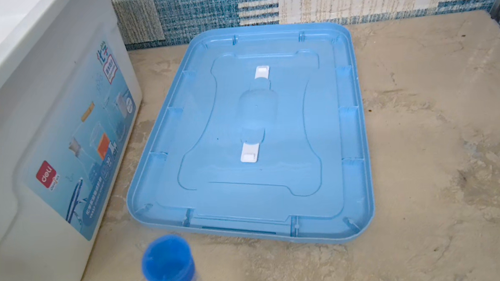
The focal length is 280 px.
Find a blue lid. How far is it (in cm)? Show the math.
Pixel: (253, 165)
Edge pixels: (151, 133), (365, 133)
Span in the image = 365 - 151 = 214 px
Physical span ≈ 25.3 cm
Depth = focal length · physical span / span in the image = 280 · 25.3 / 214 = 33.1 cm
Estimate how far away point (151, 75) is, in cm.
44.6
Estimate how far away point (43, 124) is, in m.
0.213
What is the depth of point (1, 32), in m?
0.356
